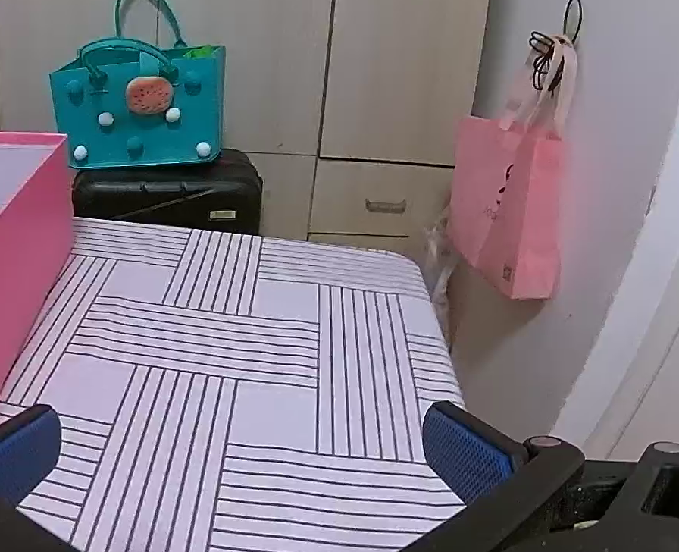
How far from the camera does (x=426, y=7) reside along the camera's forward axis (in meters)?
1.110

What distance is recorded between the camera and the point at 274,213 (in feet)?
4.258

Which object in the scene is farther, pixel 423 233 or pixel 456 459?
pixel 423 233

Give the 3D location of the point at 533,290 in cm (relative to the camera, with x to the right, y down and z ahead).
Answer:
(32.2, 2.2, 89.4)

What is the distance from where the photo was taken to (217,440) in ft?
1.082

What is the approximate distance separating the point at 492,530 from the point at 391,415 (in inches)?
12.42

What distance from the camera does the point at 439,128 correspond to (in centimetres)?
126.5

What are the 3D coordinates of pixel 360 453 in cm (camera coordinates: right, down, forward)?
(1.5, 11.0, 34.2)

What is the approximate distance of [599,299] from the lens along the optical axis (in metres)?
0.775

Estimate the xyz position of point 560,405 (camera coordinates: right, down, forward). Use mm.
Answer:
(361, 202, 843)

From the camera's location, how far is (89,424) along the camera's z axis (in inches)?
12.44

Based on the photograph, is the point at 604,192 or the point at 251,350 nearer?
the point at 251,350

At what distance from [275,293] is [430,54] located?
0.890m

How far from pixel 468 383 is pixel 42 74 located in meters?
1.147

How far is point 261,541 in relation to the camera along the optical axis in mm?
273

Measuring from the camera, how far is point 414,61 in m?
1.170

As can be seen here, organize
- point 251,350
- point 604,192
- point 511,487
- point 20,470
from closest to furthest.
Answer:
point 511,487
point 20,470
point 251,350
point 604,192

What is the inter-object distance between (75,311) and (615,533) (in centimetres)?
42.4

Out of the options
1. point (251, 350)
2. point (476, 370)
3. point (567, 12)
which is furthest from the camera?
point (476, 370)

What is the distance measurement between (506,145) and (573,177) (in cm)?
15.7

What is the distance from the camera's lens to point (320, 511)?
297mm

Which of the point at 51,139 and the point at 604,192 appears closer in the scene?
the point at 51,139

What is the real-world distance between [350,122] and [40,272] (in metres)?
0.928
